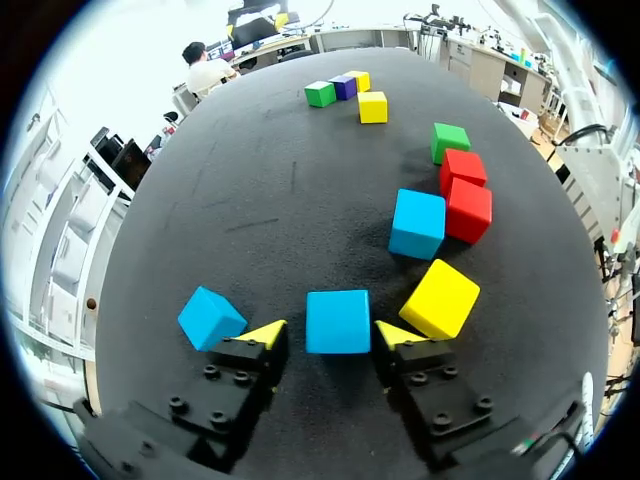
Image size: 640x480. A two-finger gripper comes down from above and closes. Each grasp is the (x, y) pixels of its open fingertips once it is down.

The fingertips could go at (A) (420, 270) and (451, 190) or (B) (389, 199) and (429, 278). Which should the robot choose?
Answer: B

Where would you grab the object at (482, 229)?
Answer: [[380, 206], [491, 234]]

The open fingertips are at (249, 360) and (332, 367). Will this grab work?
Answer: No

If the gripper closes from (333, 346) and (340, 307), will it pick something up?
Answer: No

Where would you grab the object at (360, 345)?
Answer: [[297, 326], [388, 324]]

